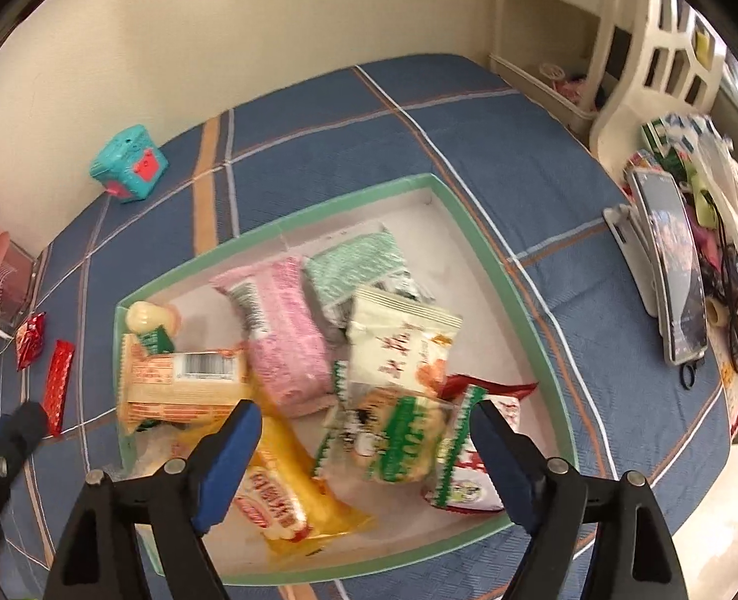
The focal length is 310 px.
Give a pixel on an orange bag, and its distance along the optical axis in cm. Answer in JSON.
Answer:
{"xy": [181, 384], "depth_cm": 14.7}

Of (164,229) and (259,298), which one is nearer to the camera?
(259,298)

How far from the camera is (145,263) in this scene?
0.857ft

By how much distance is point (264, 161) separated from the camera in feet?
0.956

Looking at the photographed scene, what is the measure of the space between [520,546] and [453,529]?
5.1 cm

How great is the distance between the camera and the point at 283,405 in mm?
161

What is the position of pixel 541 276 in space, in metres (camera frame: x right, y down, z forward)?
(0.132, -0.020, 0.207)

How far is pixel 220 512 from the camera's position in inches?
2.41

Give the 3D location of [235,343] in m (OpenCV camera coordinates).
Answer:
(-0.100, 0.032, 0.211)

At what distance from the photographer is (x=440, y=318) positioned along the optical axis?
0.182m

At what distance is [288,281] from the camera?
0.610 feet

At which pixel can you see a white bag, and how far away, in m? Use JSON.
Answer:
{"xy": [400, 344], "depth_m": 0.169}

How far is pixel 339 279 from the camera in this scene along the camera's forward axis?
190 millimetres

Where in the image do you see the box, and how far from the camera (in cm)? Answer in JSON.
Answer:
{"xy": [509, 284], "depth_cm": 17.5}

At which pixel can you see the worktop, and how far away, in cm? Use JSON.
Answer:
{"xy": [315, 125], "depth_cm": 31.0}

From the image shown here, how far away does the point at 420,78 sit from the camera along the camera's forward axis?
0.346 meters

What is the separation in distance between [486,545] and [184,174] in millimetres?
476

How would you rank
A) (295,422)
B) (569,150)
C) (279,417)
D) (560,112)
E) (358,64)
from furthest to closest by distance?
(358,64) → (560,112) → (569,150) → (295,422) → (279,417)

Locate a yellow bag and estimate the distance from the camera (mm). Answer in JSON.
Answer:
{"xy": [285, 498], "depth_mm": 120}

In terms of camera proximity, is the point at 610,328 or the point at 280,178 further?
the point at 280,178

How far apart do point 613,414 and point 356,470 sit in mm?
188

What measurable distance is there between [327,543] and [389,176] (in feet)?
0.958

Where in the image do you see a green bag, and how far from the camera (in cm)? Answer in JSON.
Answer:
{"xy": [355, 269], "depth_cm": 19.1}
